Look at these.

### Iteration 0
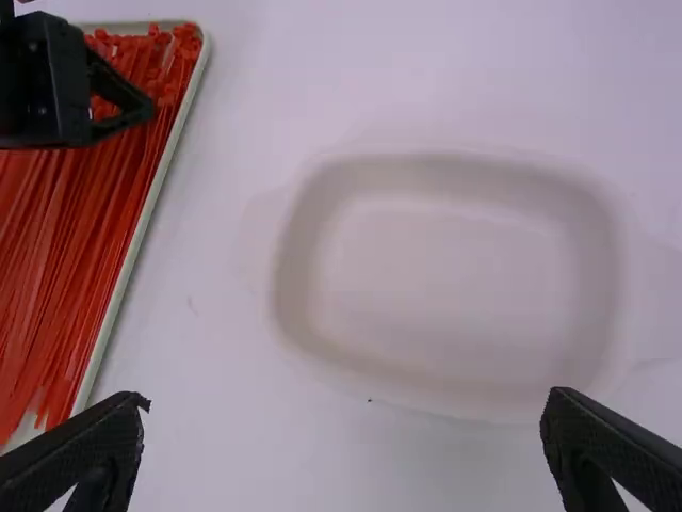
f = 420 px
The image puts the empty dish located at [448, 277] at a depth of 10.2 inches.

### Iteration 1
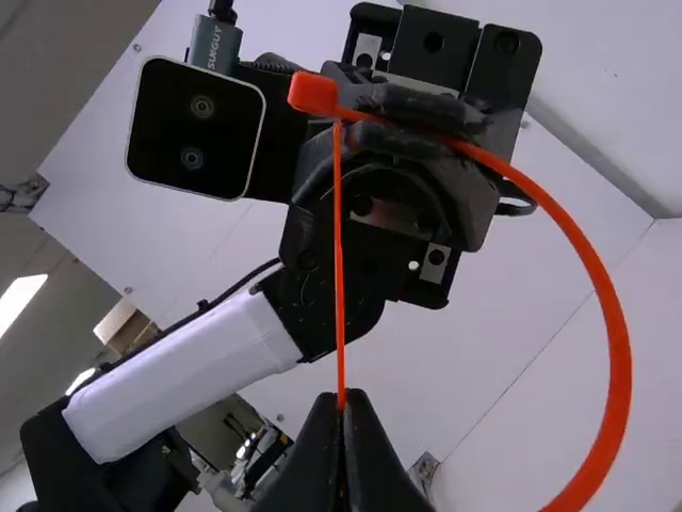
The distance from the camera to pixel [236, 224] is 31.6 inches.
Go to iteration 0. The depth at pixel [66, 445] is 2.8 inches.

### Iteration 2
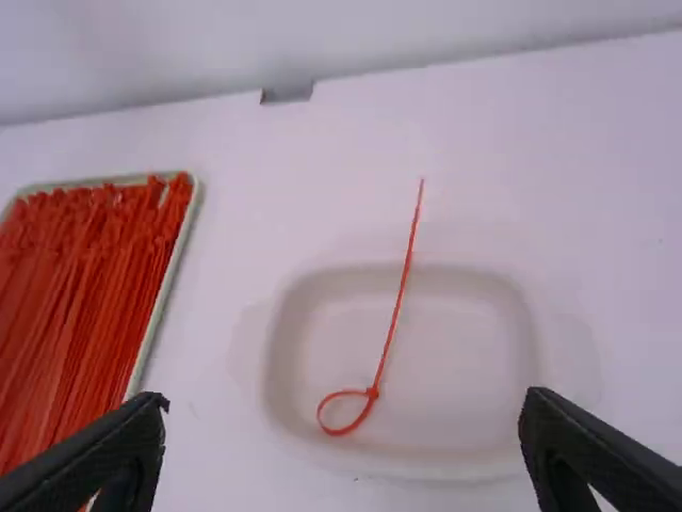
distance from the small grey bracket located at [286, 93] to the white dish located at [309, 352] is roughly 12.9 inches
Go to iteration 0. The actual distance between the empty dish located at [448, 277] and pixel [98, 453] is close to 8.4 inches.
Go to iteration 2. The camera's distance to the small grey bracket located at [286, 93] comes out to 19.9 inches.
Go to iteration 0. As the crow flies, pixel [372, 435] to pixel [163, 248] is 8.0 inches.
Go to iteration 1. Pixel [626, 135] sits 26.7 inches from the camera.
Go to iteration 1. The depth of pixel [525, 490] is 22.8 inches.
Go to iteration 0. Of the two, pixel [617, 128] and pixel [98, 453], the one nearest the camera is pixel [98, 453].
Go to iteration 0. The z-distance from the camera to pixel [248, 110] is 13.3 inches.
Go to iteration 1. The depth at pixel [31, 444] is 11.0 inches.
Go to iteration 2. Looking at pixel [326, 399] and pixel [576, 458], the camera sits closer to pixel [576, 458].
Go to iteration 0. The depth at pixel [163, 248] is 12.4 inches.
